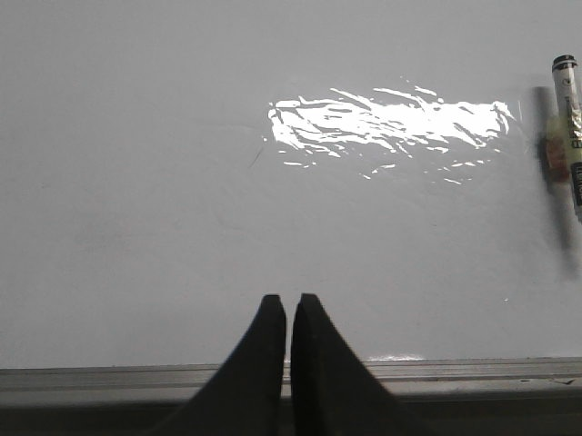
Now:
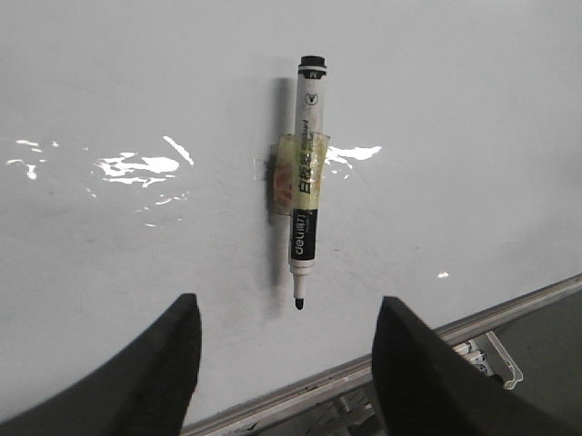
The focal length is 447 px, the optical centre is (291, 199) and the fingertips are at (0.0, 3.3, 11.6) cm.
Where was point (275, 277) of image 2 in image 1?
[565, 241]
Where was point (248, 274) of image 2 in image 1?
[537, 233]
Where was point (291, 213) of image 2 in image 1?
[569, 170]
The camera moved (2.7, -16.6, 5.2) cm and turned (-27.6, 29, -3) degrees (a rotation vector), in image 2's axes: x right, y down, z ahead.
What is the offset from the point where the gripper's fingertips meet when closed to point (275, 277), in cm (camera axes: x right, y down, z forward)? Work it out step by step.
Same point in image 1: (565, 241)
Lens distortion: small
Without the rotation = (565, 241) rotated by (27.6, -29, 3) degrees = (319, 30)
Disparity in y = 30 - 277 = -247 px
Pixels from centre = 30 - 199 = -169 px
Depth = (focal length * move down - pixels from centre * move ahead) / disparity = (447 * (-16.6) - (-169) * 5.2) / (-247) = (-7420.2 - (-878.8)) / (-247) = -6541.4 / (-247) = 26.5 cm
Right of the camera = (x - centre x) * depth / focal length = (275 - 291) * 26.5 / 447 = -0.9 cm
Down from the camera = (y - centre y) * depth / focal length = (277 - 199) * 26.5 / 447 = 4.6 cm
Offset = (right, down, depth) - fingertips = (-0.9, 4.6, 26.5) - (0.0, 3.3, 11.6) = (-0.9, 1.3, 14.9) cm
Between the fingers? no
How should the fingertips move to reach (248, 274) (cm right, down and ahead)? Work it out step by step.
Same point in image 1: (537, 233)
Lens distortion: small
Without the rotation = (537, 233) rotated by (27.6, -29, 3) degrees = (298, 19)
Disparity in y = 19 - 274 = -255 px
Pixels from centre = 19 - 199 = -180 px
Depth = (focal length * move down - pixels from centre * move ahead) / disparity = (447 * (-16.6) - (-180) * 5.2) / (-255) = (-7420.2 - (-936)) / (-255) = -6484.2 / (-255) = 25.4 cm
Right of the camera = (x - centre x) * depth / focal length = (248 - 291) * 25.4 / 447 = -2.4 cm
Down from the camera = (y - centre y) * depth / focal length = (274 - 199) * 25.4 / 447 = 4.3 cm
Offset = (right, down, depth) - fingertips = (-2.4, 4.3, 25.4) - (0.0, 3.3, 11.6) = (-2.4, 1.0, 13.8) cm
Between the fingers? no
